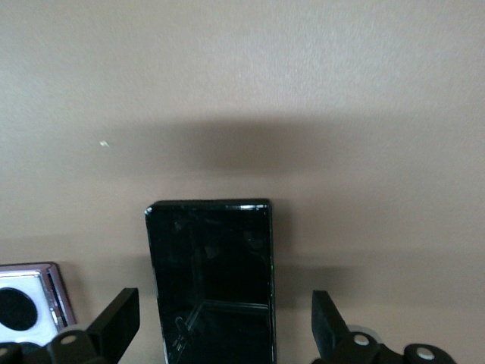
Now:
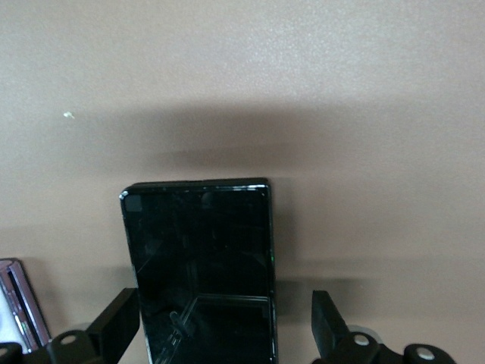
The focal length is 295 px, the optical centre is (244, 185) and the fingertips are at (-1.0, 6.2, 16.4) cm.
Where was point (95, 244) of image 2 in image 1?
[120, 248]
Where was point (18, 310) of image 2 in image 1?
[55, 306]
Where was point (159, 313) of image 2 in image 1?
[173, 313]
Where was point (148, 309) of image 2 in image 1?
[165, 308]
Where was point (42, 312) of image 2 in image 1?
[73, 309]
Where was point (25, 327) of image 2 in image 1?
[60, 322]
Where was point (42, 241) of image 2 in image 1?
[75, 247]
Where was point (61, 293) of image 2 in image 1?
[89, 291]
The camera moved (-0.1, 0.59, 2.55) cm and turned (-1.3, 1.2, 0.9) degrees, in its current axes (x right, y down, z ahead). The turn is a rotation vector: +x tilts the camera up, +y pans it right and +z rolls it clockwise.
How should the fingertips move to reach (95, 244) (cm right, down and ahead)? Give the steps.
Same point in image 1: (120, 248)
Lens distortion: small
Corrected for the turn = (120, 248) rotated by (1.3, -1.2, -0.9) degrees = (114, 244)
Shift in x = 114 − 95 = 19 px
Pixels from centre = 114 − 244 = -130 px
Depth = (focal length × move right − pixels from centre × move ahead) ÷ shift = (295 × (-0.1) − (-130) × 2.55) ÷ 19 = (-29.5 − (-331.5)) ÷ 19 = 302 ÷ 19 = 15.9 cm
Right of the camera ≈ -8.2 cm
Down from the camera ≈ 3.2 cm
From the fingertips = (right, down, depth) − fingertips = (-8.2, 3.2, 15.9) − (-1.0, 6.2, 16.4) = (-7.2, -3.0, -0.5) cm
Would the fingertips close on that exact spot? no
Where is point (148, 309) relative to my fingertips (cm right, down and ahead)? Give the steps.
Same point in image 1: (165, 308)
Lens distortion: small
Corrected for the turn = (165, 308) rotated by (1.3, -1.2, -0.9) degrees = (161, 302)
Shift in x = 161 − 148 = 13 px
Pixels from centre = 161 − 244 = -83 px
Depth = (focal length × move right − pixels from centre × move ahead) ÷ shift = (295 × (-0.1) − (-83) × 2.55) ÷ 13 = (-29.5 − (-211.65)) ÷ 13 = 182.15 ÷ 13 = 14.0 cm
Right of the camera = (x − centre x) × depth ÷ focal length = (148 − 244) × 14.0 ÷ 295 = -4.6 cm
Down from the camera = (y − centre y) × depth ÷ focal length = (309 − 185) × 14.0 ÷ 295 = 5.9 cm
From the fingertips = (right, down, depth) − fingertips = (-4.6, 5.9, 14.0) − (-1.0, 6.2, 16.4) = (-3.6, -0.3, -2.4) cm
Would the fingertips close on that exact spot? maybe
